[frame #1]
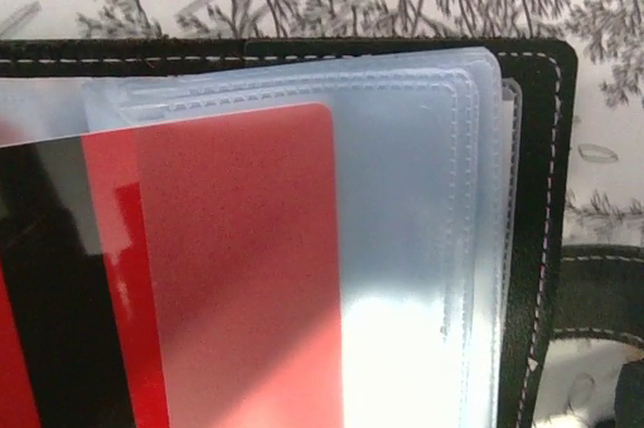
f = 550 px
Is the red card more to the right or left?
left

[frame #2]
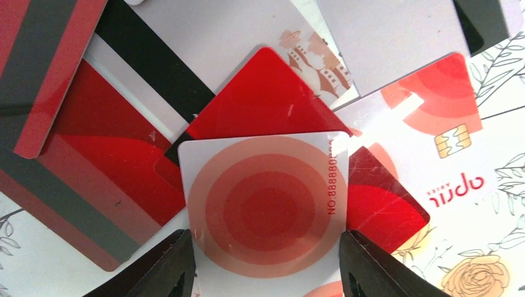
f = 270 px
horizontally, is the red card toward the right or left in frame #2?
left

